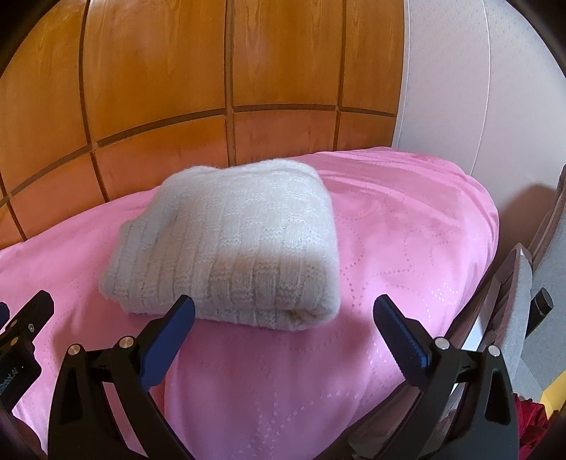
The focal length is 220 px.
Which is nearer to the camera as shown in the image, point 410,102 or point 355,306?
point 355,306

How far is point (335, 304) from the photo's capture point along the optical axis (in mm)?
157

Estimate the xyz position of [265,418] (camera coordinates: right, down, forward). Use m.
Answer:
(-0.014, 0.146, 0.129)

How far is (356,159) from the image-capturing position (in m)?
0.62

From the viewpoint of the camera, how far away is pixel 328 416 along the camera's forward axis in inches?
5.22

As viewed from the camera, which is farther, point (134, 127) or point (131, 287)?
point (134, 127)

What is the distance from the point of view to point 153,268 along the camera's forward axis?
16.8 cm

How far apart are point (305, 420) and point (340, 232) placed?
0.24m

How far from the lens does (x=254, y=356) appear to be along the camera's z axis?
16.8 cm

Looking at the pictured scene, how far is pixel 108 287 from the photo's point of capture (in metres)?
0.15

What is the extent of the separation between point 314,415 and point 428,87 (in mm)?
1055

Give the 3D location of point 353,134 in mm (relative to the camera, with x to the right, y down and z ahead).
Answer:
(275, -388, 746)

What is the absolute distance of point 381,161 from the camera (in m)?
0.59

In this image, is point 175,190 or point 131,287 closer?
point 131,287

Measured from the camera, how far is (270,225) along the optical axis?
0.19 m

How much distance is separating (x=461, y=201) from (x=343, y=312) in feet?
1.45

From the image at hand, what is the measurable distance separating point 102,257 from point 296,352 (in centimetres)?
33.4

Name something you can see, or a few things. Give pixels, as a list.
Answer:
- white wall (478,88)
